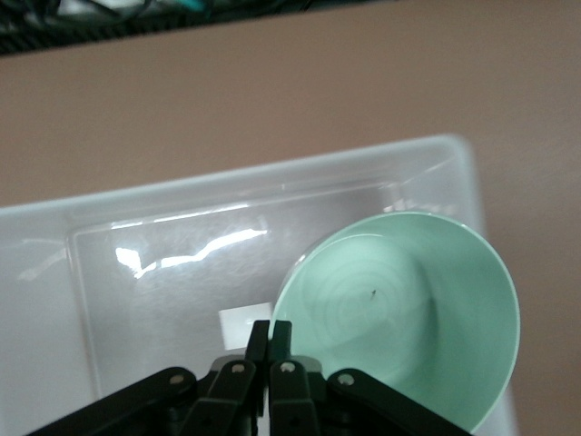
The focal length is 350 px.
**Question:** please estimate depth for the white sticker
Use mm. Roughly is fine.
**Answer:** 311

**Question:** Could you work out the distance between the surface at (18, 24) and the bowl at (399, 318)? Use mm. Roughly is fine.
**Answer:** 408

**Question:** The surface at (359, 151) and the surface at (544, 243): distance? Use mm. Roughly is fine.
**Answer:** 218

